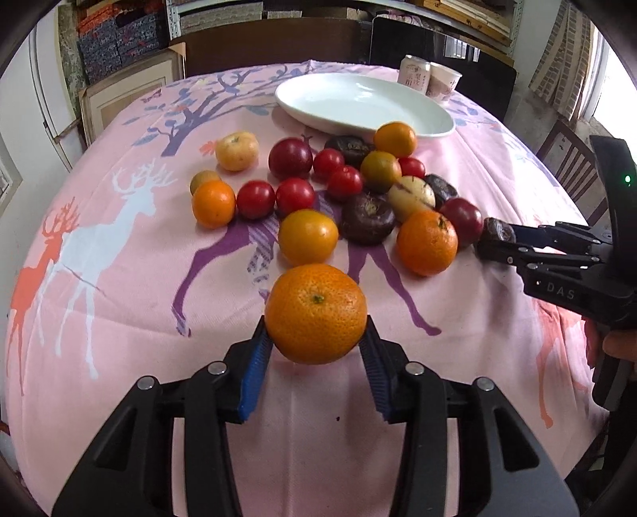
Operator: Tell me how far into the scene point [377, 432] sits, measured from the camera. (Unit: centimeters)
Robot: roughly 10.9 centimeters
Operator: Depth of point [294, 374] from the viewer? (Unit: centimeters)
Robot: roughly 12.6 centimeters
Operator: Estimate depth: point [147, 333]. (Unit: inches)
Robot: roughly 5.1 inches
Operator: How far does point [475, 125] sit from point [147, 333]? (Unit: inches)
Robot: roughly 22.2 inches
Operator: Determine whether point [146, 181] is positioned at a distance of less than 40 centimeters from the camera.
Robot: yes
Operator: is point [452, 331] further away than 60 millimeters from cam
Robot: yes
